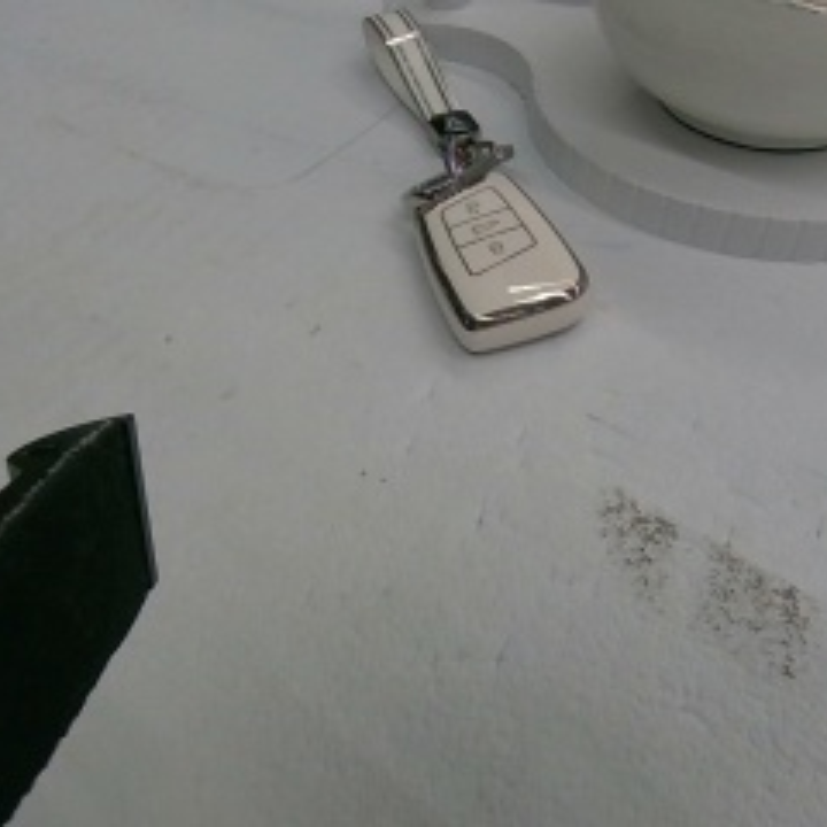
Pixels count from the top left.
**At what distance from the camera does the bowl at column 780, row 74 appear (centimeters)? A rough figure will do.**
~21 cm.

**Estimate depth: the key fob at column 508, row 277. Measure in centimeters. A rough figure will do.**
~21 cm.

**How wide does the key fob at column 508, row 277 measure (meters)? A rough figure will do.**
~0.04 m.

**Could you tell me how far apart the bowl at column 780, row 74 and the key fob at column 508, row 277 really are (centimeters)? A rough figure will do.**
~9 cm.

